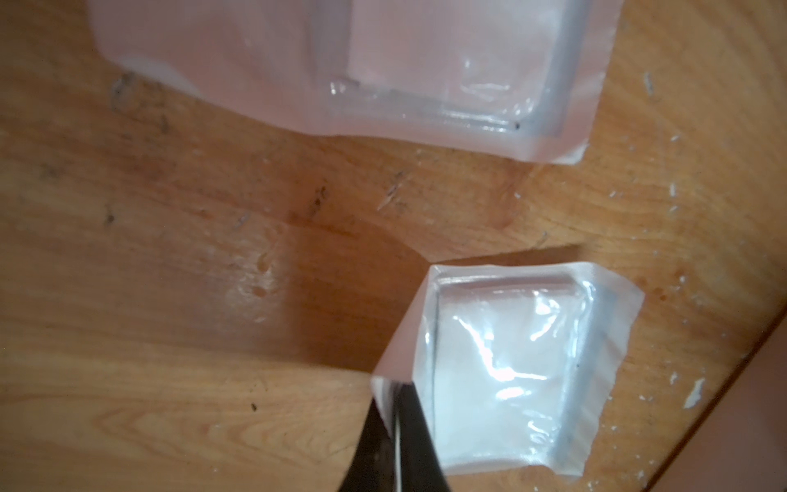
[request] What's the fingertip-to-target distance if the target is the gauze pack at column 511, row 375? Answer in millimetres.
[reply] 46 millimetres
